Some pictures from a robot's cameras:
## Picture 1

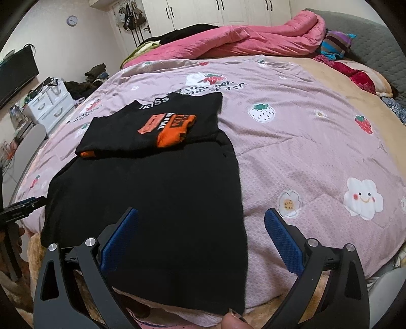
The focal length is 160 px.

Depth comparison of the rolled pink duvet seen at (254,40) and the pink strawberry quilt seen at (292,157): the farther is the rolled pink duvet.
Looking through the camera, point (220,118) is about 30.1cm away.
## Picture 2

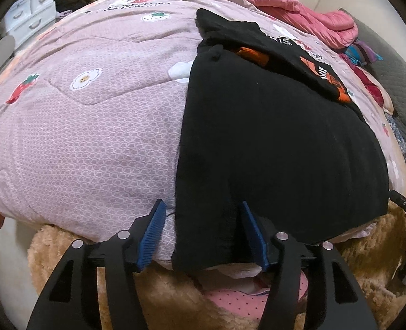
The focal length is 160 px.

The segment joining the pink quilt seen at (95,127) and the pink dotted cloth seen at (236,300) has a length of 38.1cm.
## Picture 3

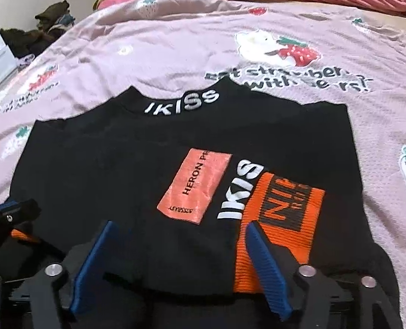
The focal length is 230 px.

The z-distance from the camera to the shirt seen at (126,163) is 21.9cm.
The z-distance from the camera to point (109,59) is 40.4cm.
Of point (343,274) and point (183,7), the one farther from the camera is point (183,7).
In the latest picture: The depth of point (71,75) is 40.3cm.
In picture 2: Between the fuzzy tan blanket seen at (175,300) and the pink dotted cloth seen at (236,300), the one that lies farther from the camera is the pink dotted cloth.
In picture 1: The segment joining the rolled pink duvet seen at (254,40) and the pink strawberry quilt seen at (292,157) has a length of 98.7cm.
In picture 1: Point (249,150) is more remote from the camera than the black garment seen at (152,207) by 4.4cm.
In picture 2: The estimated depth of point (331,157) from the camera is 14.4cm.
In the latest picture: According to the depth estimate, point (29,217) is 16.1cm from the camera.
